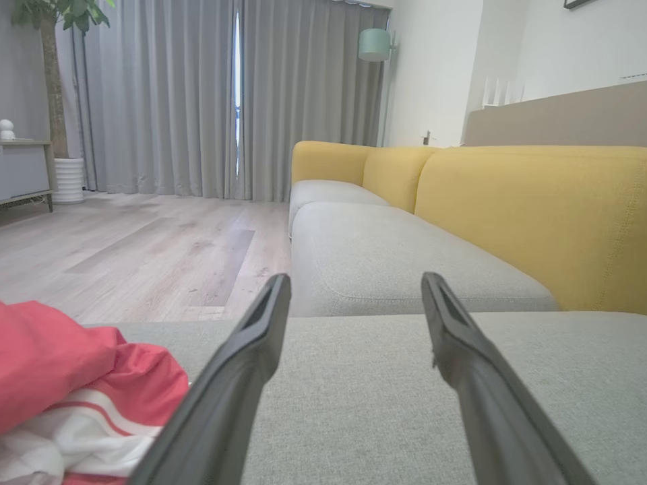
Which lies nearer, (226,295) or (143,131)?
(226,295)

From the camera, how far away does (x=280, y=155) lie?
362.1cm

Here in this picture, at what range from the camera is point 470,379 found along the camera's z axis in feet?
0.230

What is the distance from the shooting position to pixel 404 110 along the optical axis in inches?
110.91

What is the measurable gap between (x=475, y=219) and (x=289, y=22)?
10.320ft

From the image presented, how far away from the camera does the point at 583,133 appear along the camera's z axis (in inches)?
41.25

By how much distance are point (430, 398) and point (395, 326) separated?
0.153 metres

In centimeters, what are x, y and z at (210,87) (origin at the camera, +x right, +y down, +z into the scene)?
(-110.6, -152.7, 340.5)

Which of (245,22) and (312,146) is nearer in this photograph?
(312,146)

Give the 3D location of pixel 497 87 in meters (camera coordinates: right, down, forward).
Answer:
(0.939, -0.842, 1.726)

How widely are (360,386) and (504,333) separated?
24.1 cm

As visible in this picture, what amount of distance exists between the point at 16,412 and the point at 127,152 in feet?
12.710

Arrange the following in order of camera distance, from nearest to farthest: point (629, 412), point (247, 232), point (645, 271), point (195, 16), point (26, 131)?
point (629, 412) < point (645, 271) < point (247, 232) < point (26, 131) < point (195, 16)

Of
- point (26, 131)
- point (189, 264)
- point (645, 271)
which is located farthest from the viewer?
point (26, 131)

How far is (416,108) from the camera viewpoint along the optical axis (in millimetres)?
2564

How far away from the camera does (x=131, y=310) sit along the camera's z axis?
47.33 inches

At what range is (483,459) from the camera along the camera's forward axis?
0.060 m

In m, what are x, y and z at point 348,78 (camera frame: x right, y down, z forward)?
(0.263, -1.719, 3.502)

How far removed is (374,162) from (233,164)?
5.673 feet

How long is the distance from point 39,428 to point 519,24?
92.77 inches

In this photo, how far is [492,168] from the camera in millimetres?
1078

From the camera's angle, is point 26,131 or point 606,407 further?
point 26,131

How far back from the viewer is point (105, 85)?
3278mm
